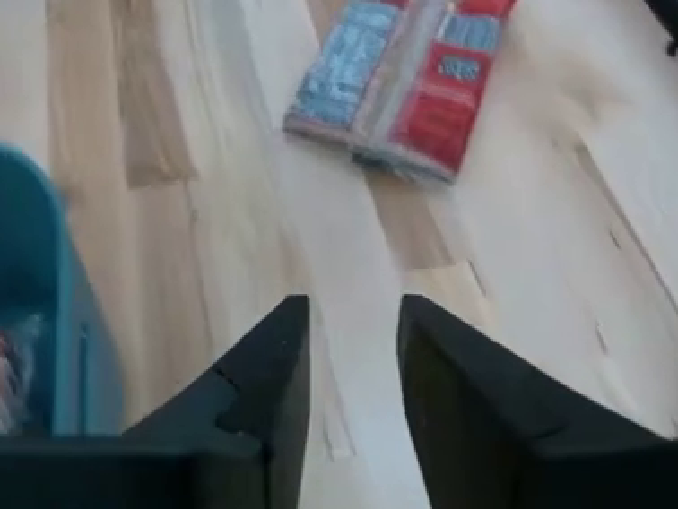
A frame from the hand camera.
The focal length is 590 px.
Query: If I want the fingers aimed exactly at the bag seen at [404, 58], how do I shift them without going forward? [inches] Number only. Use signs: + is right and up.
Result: [+2.1, +0.9]
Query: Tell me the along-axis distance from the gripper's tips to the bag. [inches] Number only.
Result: 11.0
